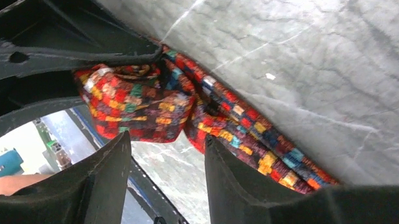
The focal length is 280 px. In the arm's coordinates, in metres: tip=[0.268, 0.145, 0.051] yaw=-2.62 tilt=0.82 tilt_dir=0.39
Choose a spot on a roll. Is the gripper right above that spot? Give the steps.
Roll: pixel (137, 103)
Where the gripper would land: (214, 105)
Error right in the picture ≈ -0.025 m
Error up in the picture ≈ 0.009 m
Picture right, in the arm's axes = (cos(yaw), sin(yaw)) = (cos(-2.62), sin(-2.62)) = (-0.867, -0.498)
Picture up, in the arm's axes = (-sin(yaw), cos(yaw)) = (0.498, -0.867)
Move = error right × picture right + error up × picture up = -0.025 × (-0.867, -0.498) + 0.009 × (0.498, -0.867) = (0.026, 0.005) m
Goal = tip + move = (0.268, 0.145) + (0.026, 0.005) = (0.294, 0.150) m
Length of the move = √(0.026² + 0.005²) = 0.026 m
Lined up (within 0.02 m)? 0.026 ≥ 0.02, so no
